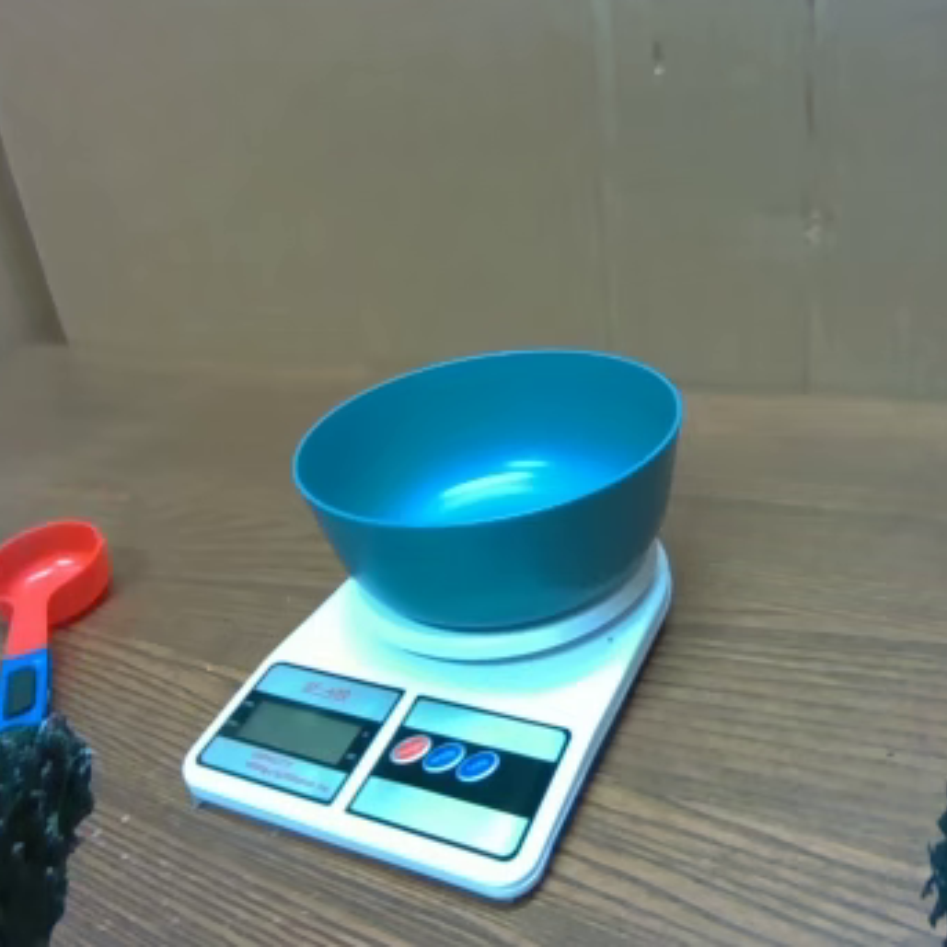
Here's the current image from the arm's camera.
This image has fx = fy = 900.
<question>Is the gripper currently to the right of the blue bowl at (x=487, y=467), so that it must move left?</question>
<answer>yes</answer>
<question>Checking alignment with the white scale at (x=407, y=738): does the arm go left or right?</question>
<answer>left</answer>
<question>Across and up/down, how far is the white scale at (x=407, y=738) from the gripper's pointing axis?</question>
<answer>left by 1.8 inches and down by 6.8 inches</answer>
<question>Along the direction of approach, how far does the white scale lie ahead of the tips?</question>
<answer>7.6 inches</answer>
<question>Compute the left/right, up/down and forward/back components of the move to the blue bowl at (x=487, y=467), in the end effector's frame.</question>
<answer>left by 0.9 inches, down by 5.2 inches and forward by 13.7 inches</answer>
